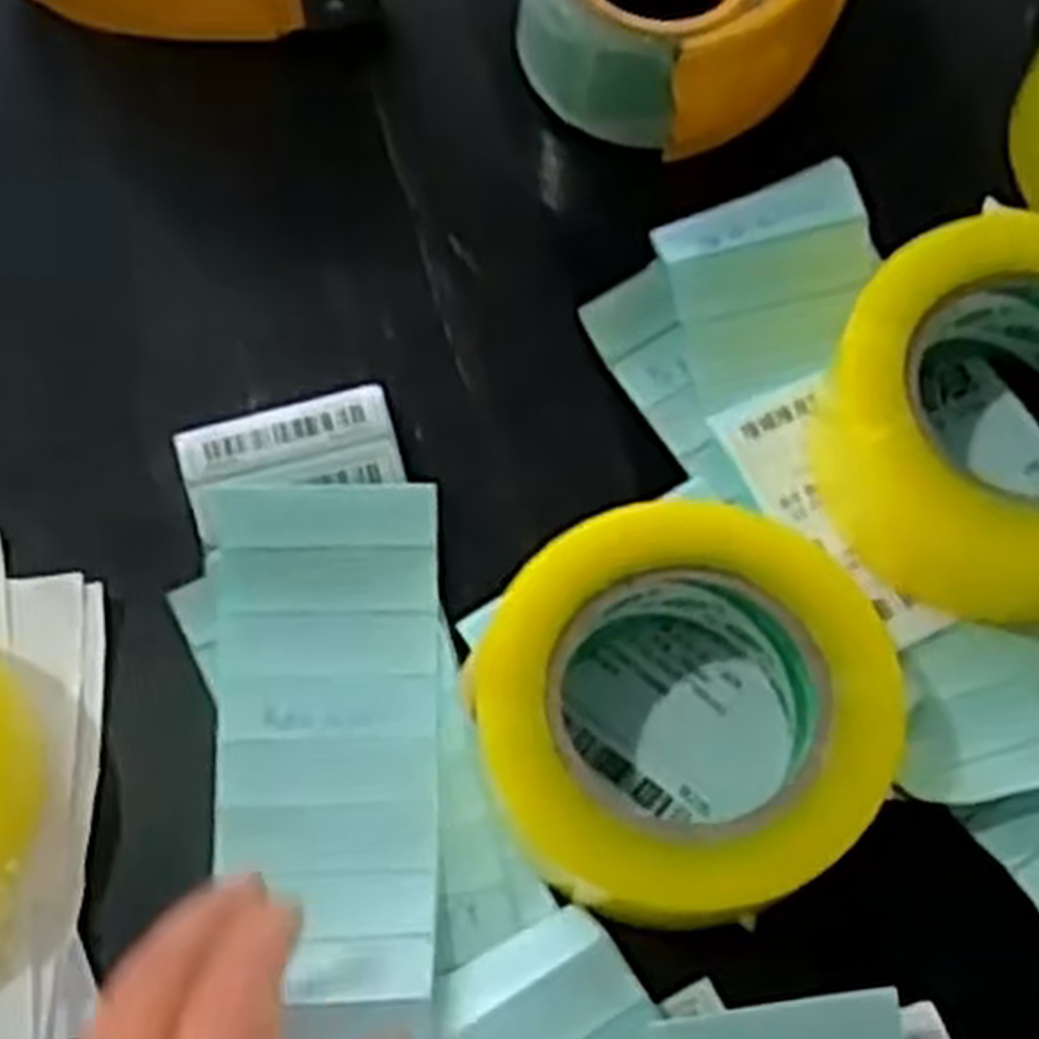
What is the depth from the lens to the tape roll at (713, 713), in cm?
44.9
